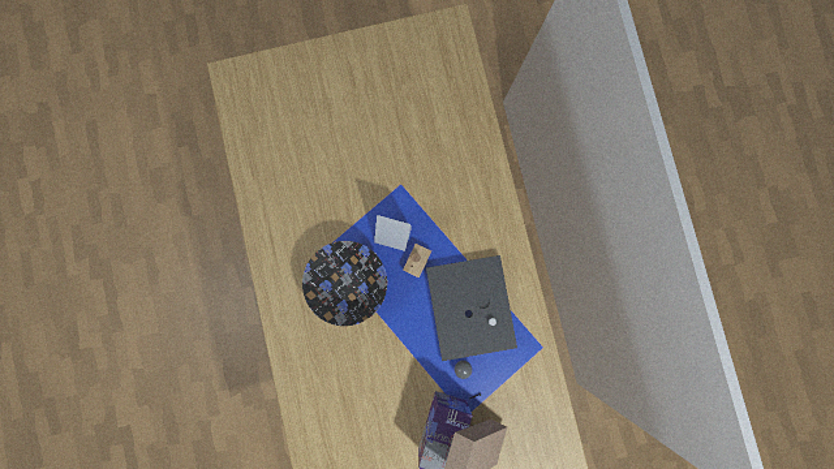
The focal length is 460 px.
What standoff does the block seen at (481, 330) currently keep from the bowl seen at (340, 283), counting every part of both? about 94 millimetres
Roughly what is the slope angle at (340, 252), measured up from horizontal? about 45 deg
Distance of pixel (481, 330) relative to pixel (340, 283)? about 331 millimetres
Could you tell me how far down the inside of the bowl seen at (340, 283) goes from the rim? about 49 millimetres
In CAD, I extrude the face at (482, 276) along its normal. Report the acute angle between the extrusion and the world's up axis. about 0 deg
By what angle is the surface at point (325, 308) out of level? about 45 deg
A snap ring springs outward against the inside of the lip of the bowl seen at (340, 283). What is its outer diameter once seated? about 180 millimetres
